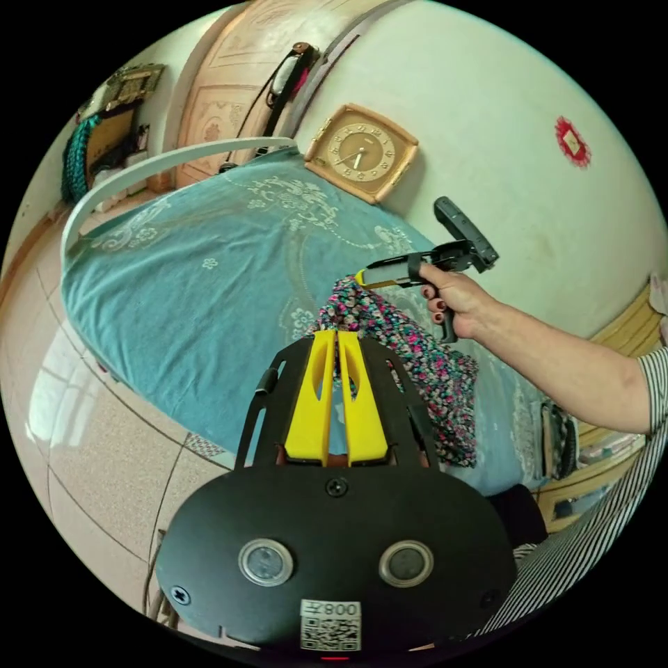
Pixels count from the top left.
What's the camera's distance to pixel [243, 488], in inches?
~1.7 in
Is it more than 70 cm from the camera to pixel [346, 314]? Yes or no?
no
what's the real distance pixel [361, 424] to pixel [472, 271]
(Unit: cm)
~128.3 cm
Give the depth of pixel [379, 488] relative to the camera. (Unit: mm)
~46 mm
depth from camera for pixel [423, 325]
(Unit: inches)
~21.1 in
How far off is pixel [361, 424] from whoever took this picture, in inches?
~2.8 in
